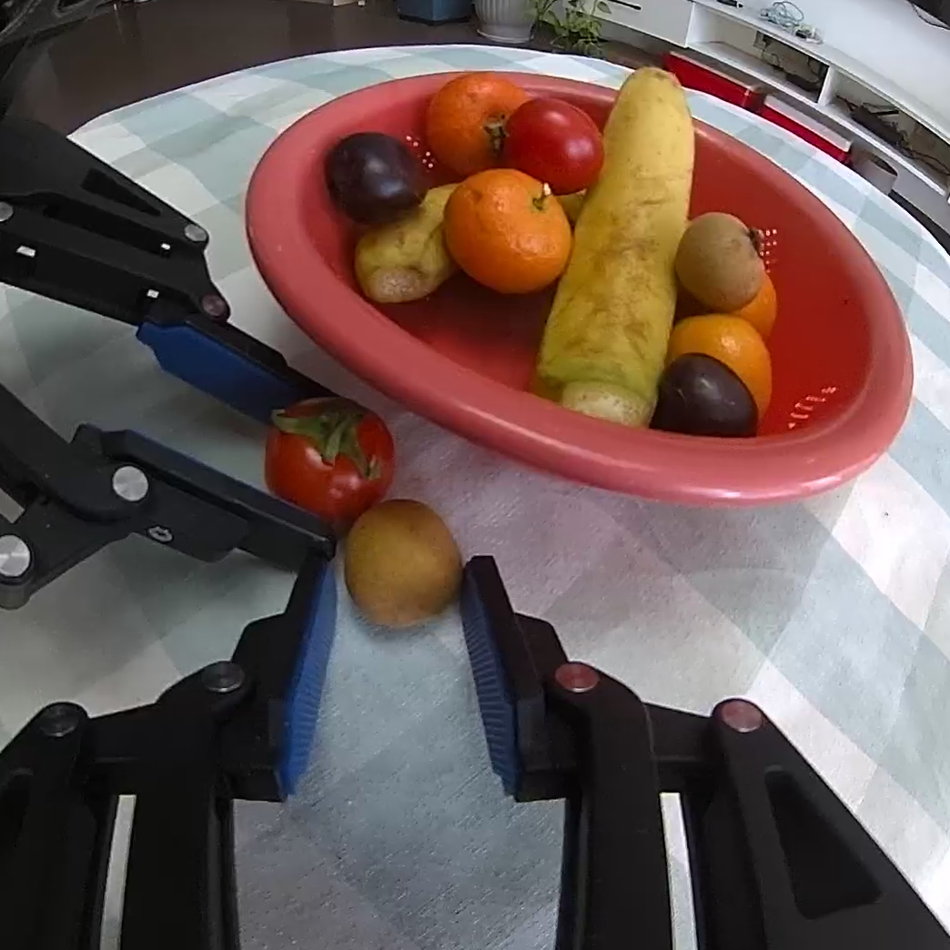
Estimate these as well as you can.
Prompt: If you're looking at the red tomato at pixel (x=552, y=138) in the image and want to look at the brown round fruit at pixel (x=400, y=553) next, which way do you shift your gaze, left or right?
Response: left

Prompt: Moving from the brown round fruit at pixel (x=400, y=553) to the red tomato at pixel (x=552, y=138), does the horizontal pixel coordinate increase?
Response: yes

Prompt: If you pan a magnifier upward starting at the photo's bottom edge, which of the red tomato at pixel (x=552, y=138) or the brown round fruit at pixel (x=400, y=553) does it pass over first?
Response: the brown round fruit

